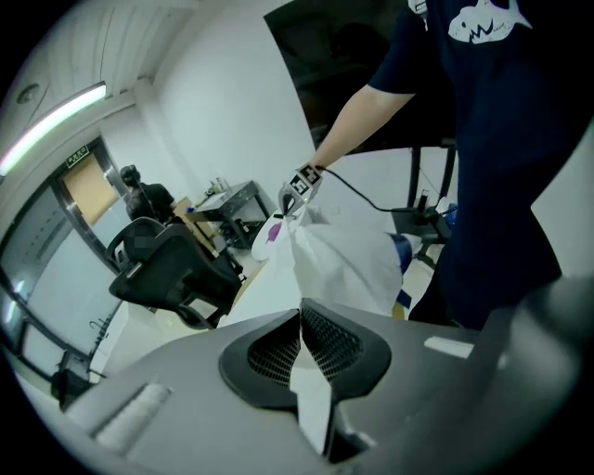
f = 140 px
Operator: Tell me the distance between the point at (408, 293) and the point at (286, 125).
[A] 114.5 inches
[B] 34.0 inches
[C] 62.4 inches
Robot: C
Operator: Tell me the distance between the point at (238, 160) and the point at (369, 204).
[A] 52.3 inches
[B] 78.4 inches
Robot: A
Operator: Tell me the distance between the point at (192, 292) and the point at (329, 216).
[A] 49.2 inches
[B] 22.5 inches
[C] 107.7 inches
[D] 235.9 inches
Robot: A
